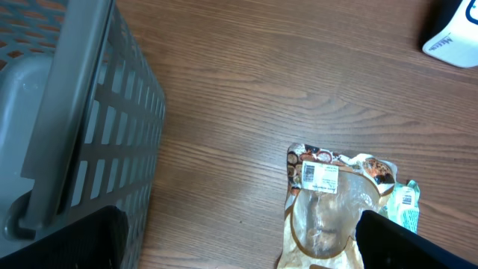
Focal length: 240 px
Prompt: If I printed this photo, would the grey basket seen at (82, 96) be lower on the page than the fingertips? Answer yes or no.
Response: No.

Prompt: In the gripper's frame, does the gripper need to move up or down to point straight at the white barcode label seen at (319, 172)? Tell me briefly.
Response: It's down in the gripper's frame.

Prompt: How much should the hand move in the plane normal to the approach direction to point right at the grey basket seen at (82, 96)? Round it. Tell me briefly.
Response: The move is 0.07 m left and 0.04 m up.

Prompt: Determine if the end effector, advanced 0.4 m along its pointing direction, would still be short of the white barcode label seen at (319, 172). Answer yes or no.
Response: no

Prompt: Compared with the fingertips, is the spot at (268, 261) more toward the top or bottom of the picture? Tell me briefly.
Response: The spot at (268, 261) is closer to the bottom edge than the fingertips.

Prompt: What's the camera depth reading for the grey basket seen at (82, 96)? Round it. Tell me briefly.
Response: The grey basket seen at (82, 96) sits about 0.10 m away.

